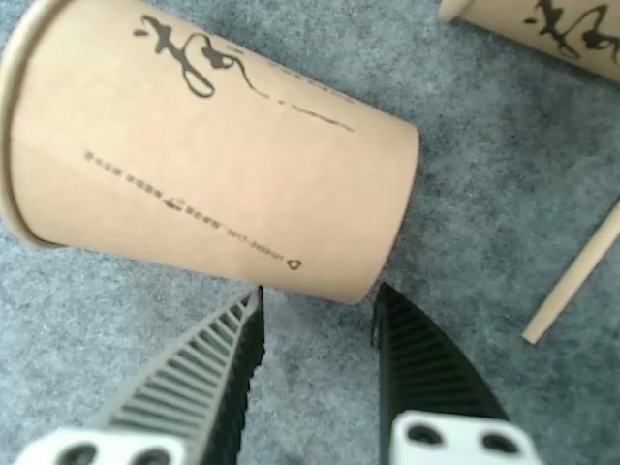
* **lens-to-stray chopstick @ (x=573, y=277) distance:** 5.7 inches
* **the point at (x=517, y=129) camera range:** 5.8 inches
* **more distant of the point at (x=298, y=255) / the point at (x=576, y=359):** The point at (x=576, y=359)
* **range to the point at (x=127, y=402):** 3.3 inches
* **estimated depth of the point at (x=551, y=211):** 5.8 inches
